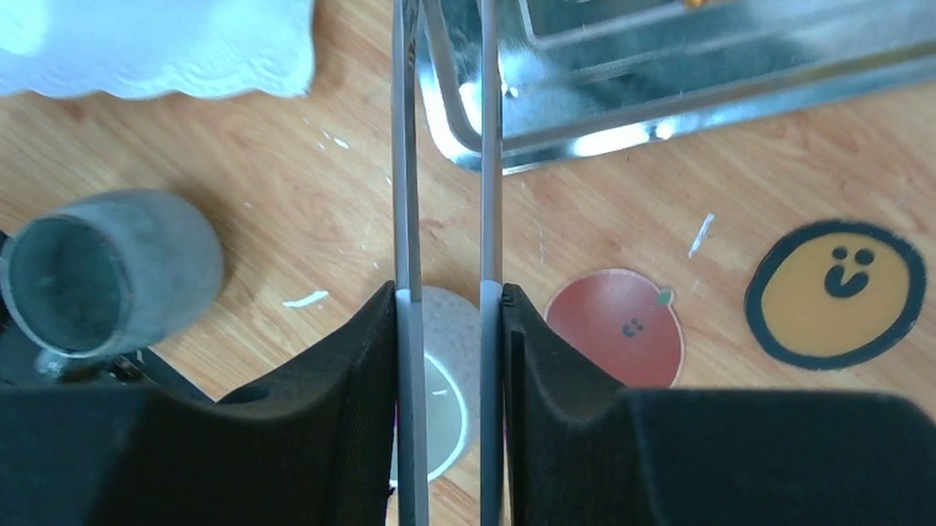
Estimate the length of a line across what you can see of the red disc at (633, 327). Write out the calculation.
Real span ≈ 8.0 cm
Edge pixels: (568, 284), (682, 360)
Apparent span = sqrt((682 - 568)^2 + (360 - 284)^2) = 137 px
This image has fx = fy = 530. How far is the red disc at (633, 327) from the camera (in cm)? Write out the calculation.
Depth = focal length * real span / apparent span = 530 * 8.0 / 137 = 30.9 cm
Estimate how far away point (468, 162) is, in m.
0.309
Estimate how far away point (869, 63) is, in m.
0.267
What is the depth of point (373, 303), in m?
0.124
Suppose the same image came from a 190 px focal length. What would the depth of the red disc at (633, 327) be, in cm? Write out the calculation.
Depth = focal length * real span / apparent span = 190 * 8.0 / 137 = 11.1 cm
